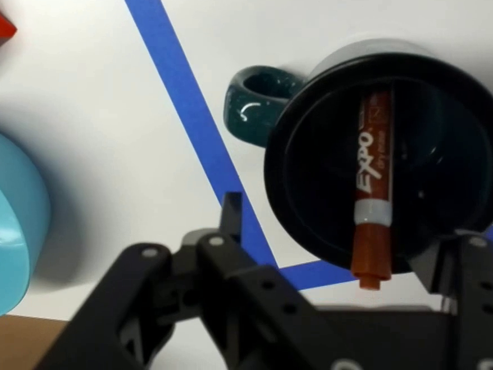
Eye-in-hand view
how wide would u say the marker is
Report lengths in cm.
Around 1.6 cm across.
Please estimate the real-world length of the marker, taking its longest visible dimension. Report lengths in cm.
It comes to about 9.7 cm.
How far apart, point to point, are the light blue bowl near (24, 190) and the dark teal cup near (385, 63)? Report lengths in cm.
Around 26.1 cm, point to point.
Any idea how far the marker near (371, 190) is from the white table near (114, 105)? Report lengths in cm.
About 19.4 cm, straight-line.
